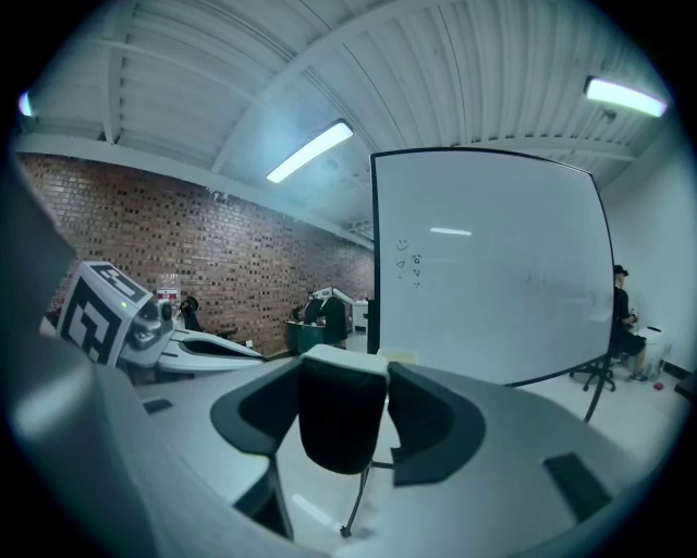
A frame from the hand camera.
nearer item, the point at x=391, y=341 vs the point at x=219, y=264 - The point at x=391, y=341
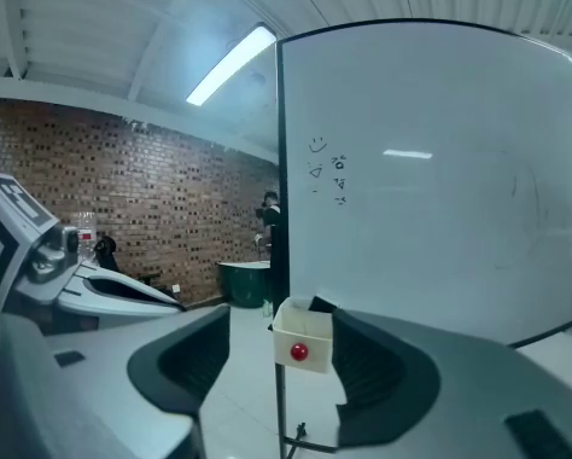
nearer item, the point at x=281, y=273 vs the point at x=226, y=163 - The point at x=281, y=273
